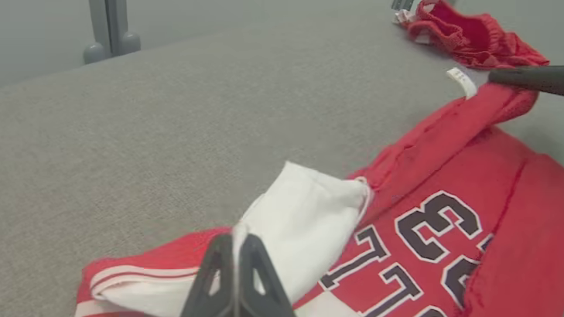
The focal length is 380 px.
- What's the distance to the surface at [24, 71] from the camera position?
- About 57.6 centimeters.
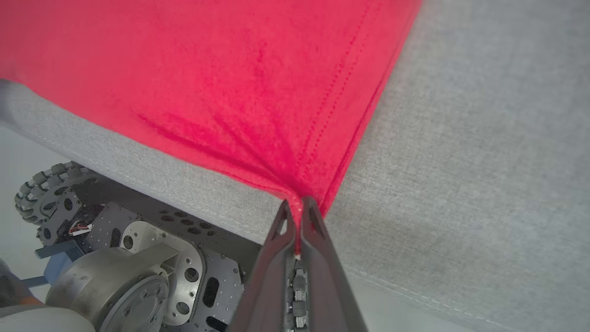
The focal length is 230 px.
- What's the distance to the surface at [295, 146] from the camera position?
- About 10.4 centimeters.
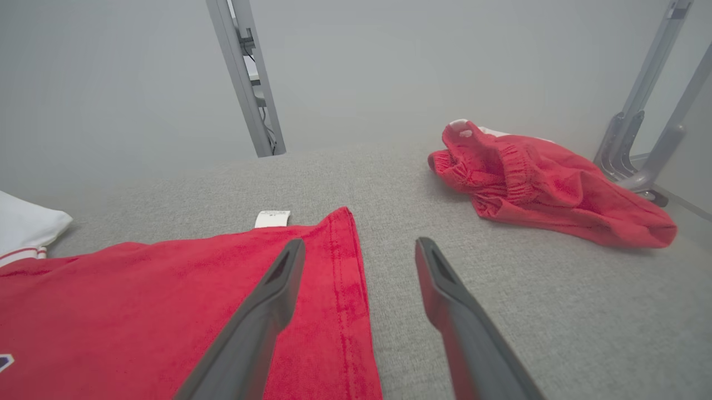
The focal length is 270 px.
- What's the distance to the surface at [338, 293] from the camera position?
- About 17.3 centimeters.
